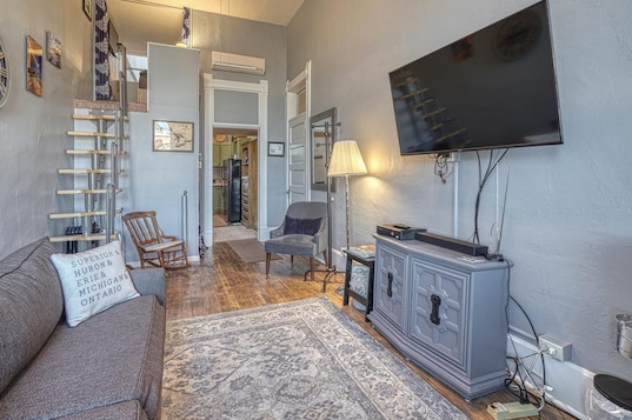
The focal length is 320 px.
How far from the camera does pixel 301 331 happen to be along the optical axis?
2480 mm

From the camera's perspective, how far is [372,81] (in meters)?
3.19

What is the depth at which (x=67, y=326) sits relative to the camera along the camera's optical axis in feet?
5.17

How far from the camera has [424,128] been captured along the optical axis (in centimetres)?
229

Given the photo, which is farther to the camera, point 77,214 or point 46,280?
point 77,214

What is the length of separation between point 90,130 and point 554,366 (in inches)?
190

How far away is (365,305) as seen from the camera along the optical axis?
2711 mm

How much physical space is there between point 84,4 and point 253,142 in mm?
3467

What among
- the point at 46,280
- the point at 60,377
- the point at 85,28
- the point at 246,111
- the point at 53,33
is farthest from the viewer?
the point at 246,111

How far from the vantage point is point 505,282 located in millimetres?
1869

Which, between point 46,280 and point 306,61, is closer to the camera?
point 46,280

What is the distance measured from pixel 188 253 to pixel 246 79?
10.0 feet

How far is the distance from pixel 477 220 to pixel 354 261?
1099 millimetres

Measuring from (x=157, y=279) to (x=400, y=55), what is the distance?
2616mm

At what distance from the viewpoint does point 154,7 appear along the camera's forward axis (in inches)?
192

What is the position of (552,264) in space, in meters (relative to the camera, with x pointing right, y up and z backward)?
(1.26, -0.28, -1.76)

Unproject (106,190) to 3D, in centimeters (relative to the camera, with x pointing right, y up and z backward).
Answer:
(-223, 22, -335)

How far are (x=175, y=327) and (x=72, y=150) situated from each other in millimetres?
2545

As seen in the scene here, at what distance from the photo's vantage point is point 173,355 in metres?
2.12

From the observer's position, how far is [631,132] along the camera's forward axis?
142cm

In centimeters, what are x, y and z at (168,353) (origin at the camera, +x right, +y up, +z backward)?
(-97, -94, -215)

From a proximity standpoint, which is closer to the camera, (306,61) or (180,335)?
(180,335)

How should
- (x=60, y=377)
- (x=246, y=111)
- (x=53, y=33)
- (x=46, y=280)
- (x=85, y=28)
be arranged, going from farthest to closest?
(x=246, y=111), (x=85, y=28), (x=53, y=33), (x=46, y=280), (x=60, y=377)
